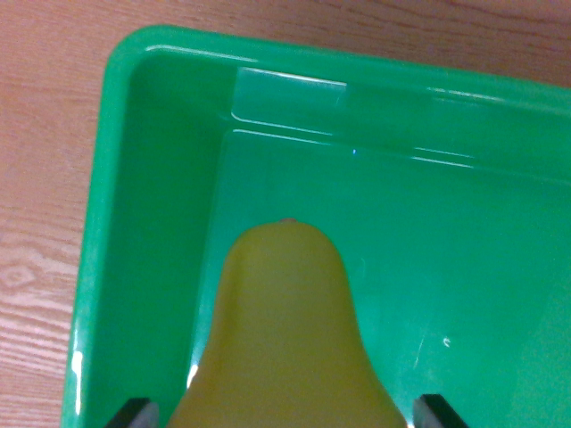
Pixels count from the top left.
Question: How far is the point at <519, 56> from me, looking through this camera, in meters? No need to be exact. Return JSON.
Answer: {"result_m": 0.34}

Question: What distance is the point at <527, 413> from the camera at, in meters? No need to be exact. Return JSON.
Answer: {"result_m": 0.37}

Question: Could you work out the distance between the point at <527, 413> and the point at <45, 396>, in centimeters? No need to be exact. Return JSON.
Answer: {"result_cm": 33}

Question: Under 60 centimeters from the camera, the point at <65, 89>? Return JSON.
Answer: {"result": true}

